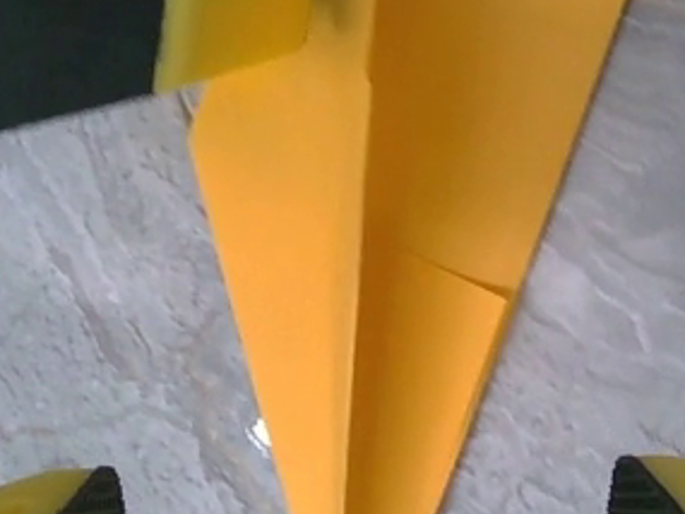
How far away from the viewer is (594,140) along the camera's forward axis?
18.0cm

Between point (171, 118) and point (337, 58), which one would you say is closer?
point (337, 58)

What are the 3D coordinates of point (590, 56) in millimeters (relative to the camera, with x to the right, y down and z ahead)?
(48, -39, 179)

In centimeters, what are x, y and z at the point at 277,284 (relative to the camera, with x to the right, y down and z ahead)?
(-1.5, 0.6, 21.7)

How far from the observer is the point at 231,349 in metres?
0.23

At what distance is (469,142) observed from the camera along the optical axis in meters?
0.19

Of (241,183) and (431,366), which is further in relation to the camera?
(241,183)

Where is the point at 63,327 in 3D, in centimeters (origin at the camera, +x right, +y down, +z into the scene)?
(-7.5, 1.9, 25.6)

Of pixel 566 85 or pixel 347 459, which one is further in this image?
pixel 347 459

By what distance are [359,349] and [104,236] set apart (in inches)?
3.32

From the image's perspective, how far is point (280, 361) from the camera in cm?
21.6

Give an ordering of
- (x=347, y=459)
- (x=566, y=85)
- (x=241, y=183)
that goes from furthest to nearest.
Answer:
(x=241, y=183) → (x=347, y=459) → (x=566, y=85)

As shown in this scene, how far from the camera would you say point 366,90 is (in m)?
0.20

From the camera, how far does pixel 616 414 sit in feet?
0.58

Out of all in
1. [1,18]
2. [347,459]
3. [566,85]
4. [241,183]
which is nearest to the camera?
[1,18]

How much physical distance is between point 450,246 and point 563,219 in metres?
0.02

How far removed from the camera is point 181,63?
15.9cm

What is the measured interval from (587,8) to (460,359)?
74 millimetres

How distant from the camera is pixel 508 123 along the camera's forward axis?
7.38 inches

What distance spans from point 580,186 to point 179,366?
0.11 meters

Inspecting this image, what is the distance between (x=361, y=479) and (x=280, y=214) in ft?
0.20

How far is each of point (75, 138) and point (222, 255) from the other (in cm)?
6.2

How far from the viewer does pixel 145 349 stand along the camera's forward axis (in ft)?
0.79
